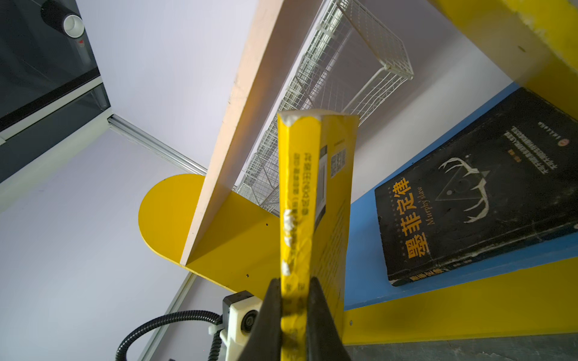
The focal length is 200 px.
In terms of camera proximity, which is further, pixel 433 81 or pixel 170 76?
pixel 170 76

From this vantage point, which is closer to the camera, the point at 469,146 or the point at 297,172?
the point at 297,172

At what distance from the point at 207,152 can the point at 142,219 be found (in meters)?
0.399

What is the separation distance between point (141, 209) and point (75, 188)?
49.2cm

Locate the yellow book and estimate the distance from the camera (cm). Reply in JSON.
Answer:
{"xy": [312, 193], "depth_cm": 6.6}

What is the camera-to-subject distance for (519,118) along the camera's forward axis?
0.209 meters

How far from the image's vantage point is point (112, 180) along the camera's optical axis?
2.387 ft

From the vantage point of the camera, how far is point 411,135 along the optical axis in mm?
466

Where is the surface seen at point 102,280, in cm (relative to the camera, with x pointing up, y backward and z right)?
(-30.2, -61.1, -57.1)

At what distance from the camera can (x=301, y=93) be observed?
17.52 inches

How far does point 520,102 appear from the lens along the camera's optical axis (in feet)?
0.703

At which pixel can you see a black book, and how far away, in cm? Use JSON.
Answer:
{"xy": [475, 193], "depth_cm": 21.4}

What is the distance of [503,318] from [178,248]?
0.519 metres

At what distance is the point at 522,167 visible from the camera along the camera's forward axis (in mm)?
188

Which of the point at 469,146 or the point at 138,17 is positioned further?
the point at 138,17

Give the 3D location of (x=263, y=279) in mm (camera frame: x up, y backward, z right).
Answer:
(-223, -456, -64)

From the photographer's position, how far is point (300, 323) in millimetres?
66

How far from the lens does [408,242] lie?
25.8 cm

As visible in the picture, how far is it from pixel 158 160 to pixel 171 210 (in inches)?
19.42
